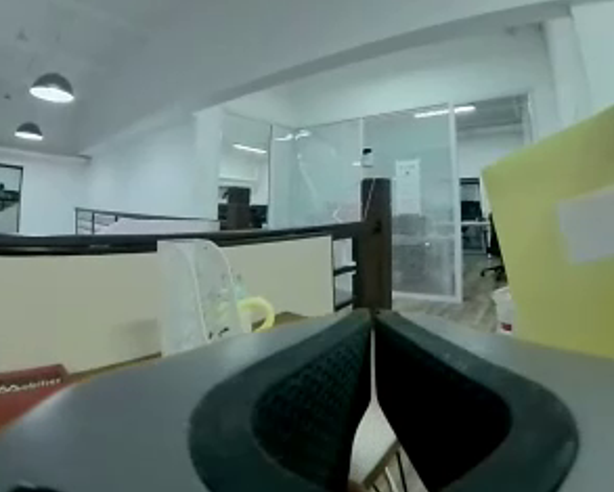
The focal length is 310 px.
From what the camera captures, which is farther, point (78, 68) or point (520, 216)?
point (78, 68)

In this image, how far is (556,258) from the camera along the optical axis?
10.28 inches

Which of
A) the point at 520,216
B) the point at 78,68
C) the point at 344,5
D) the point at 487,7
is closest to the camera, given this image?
the point at 520,216

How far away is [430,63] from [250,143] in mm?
2742

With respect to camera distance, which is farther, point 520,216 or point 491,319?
point 491,319

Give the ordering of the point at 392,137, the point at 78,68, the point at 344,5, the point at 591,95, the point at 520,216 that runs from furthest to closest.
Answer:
the point at 78,68 → the point at 392,137 → the point at 344,5 → the point at 591,95 → the point at 520,216

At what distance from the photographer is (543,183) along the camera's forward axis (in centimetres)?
25.8

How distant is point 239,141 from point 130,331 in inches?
156.72

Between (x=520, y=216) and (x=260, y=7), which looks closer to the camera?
(x=520, y=216)

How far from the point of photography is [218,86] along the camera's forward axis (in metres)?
2.61

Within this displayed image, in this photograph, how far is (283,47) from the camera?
2102 mm

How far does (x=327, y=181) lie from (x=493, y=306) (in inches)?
104.46

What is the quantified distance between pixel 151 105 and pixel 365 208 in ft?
10.18

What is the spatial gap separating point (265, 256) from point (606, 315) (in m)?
0.93

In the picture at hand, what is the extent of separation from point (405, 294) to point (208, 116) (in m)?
3.15

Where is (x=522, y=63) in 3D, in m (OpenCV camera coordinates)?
(2.354, -1.912, 2.544)

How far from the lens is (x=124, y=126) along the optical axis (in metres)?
3.98

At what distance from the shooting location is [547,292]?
278mm

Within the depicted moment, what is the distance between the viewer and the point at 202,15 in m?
2.79

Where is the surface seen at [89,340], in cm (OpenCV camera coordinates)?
(-47.6, 22.5, 66.3)

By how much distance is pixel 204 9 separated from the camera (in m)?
2.77

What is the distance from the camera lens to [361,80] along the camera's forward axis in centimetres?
379.9

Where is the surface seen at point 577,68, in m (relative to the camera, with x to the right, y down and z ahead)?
(1.411, -0.866, 1.096)
